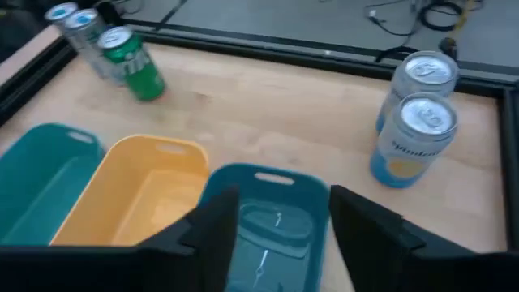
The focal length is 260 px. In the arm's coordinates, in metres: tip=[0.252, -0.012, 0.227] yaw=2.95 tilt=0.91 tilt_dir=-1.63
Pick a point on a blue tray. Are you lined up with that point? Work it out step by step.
Blue tray: at (284, 213)
Where the gripper would land if lowered straight down: (302, 265)
Offset right in the image ≈ -0.018 m
Offset up in the image ≈ 0.064 m
Image right, in the arm's axes = (cos(yaw), sin(yaw)) = (cos(2.95), sin(2.95)) = (-0.982, 0.190)
Image up, in the arm's axes = (-sin(yaw), cos(yaw)) = (-0.190, -0.982)
Move = offset right * image right + offset up * image up = -0.018 * (-0.982, 0.190) + 0.064 * (-0.190, -0.982) = (0.006, -0.066) m
Target = tip + move = (0.252, -0.012) + (0.006, -0.066) = (0.258, -0.078) m
Length of the move = sqrt(0.006^2 + (-0.066)^2) = 0.066 m
Lined up (within 0.02 m)? 0.066 >= 0.02, so no
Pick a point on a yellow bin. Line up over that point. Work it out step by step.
Yellow bin: at (144, 187)
Where the gripper would land if lowered straight down: (302, 265)
Offset right in the image ≈ -0.231 m
Offset up in the image ≈ 0.112 m
Image right, in the arm's axes = (cos(yaw), sin(yaw)) = (cos(2.95), sin(2.95)) = (-0.982, 0.190)
Image up, in the arm's axes = (-sin(yaw), cos(yaw)) = (-0.190, -0.982)
Move = offset right * image right + offset up * image up = -0.231 * (-0.982, 0.190) + 0.112 * (-0.190, -0.982) = (0.206, -0.154) m
Target = tip + move = (0.252, -0.012) + (0.206, -0.154) = (0.458, -0.166) m
Length of the move = sqrt(0.206^2 + (-0.154)^2) = 0.257 m
Already lined up (within 0.02 m)? 0.257 >= 0.02, so no
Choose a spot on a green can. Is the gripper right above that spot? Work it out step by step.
Green can: at (119, 43)
Where the gripper would land if lowered straight down: (302, 265)
Offset right in the image ≈ -0.254 m
Offset up in the image ≈ 0.307 m
Image right, in the arm's axes = (cos(yaw), sin(yaw)) = (cos(2.95), sin(2.95)) = (-0.982, 0.190)
Image up, in the arm's axes = (-sin(yaw), cos(yaw)) = (-0.190, -0.982)
Move = offset right * image right + offset up * image up = -0.254 * (-0.982, 0.190) + 0.307 * (-0.190, -0.982) = (0.191, -0.350) m
Target = tip + move = (0.252, -0.012) + (0.191, -0.350) = (0.443, -0.362) m
Length of the move = sqrt(0.191^2 + (-0.350)^2) = 0.399 m
Lined up (within 0.02 m)? 0.399 >= 0.02, so no
